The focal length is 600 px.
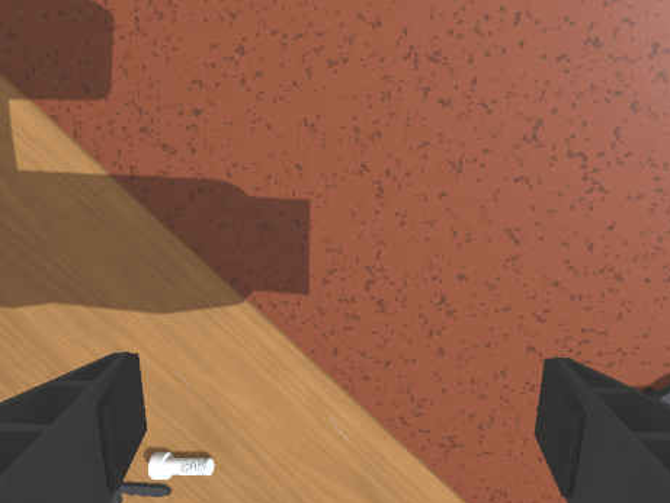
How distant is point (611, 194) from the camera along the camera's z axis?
0.205 m

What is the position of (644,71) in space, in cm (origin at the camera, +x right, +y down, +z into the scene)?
(9.8, -5.7, 18.7)

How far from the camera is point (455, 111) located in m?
0.207

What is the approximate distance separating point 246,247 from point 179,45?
0.083 meters

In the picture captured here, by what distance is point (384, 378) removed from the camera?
0.258 metres

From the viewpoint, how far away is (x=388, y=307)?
0.801 ft

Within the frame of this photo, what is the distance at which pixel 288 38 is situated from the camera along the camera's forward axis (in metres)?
0.211

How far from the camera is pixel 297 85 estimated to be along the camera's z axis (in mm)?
217

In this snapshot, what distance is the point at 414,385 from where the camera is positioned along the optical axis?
0.840ft

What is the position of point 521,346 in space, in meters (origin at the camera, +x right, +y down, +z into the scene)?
(0.072, 0.037, 0.237)

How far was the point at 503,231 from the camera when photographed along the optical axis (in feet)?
0.721
